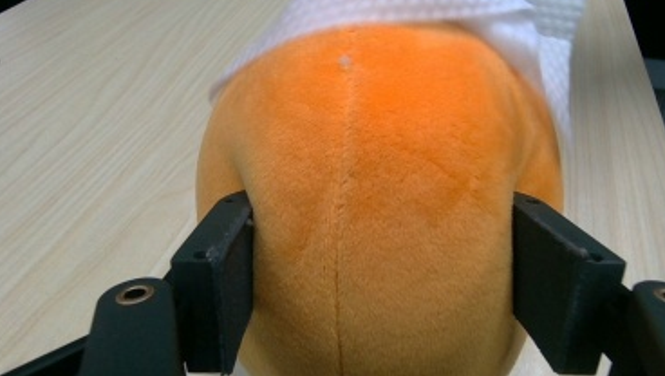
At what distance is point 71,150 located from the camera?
249 millimetres

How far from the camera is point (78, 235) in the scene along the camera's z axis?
0.201 metres

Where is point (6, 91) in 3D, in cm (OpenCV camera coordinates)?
(-25.3, -7.5, 30.9)

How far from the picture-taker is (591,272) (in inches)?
2.43

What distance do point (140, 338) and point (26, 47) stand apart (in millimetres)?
424

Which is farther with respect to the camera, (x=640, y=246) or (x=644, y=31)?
(x=644, y=31)

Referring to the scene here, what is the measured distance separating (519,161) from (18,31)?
0.482 metres

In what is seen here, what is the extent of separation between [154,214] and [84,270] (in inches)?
1.58

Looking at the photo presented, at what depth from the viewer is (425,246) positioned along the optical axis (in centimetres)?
7.2

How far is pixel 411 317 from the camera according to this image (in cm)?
7.1

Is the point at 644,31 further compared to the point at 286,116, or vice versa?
the point at 644,31

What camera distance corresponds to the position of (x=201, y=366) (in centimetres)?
6.8

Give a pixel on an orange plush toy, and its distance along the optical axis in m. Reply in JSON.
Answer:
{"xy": [374, 217], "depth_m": 0.073}

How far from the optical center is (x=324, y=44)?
0.085 meters

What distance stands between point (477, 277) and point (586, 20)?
12.17 inches

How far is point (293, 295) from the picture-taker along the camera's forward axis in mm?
75

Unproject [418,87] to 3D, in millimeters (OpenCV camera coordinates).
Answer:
(17, -20, 78)
